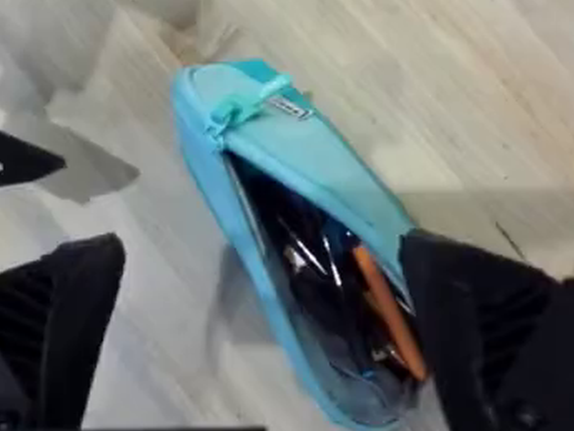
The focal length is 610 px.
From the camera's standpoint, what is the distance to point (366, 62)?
0.389 meters

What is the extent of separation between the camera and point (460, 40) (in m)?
0.382

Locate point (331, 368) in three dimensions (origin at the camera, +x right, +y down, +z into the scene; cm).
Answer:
(2.4, 8.2, 32.9)

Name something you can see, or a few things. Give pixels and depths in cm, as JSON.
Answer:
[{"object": "orange pen", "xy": [385, 315], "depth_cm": 34.5}, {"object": "dark pen", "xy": [310, 255], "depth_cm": 35.5}, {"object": "bag", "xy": [283, 165], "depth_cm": 29.8}]

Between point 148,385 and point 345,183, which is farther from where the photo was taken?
point 148,385

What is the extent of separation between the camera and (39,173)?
1.010 ft

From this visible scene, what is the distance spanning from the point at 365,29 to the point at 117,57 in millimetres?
168

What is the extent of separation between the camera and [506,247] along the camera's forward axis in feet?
1.250

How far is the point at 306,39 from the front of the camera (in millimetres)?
394

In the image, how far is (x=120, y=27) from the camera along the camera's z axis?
0.409 m

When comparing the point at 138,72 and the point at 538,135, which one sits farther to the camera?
the point at 138,72

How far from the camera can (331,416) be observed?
1.017 ft

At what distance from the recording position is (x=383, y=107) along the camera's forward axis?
38.8 cm

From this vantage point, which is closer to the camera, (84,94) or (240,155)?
(240,155)

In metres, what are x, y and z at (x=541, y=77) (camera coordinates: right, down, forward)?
(0.154, -0.084, 0.376)

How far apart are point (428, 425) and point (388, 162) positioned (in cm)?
16.7

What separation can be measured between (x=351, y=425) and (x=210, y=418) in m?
0.128

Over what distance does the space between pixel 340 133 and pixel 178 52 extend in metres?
0.125
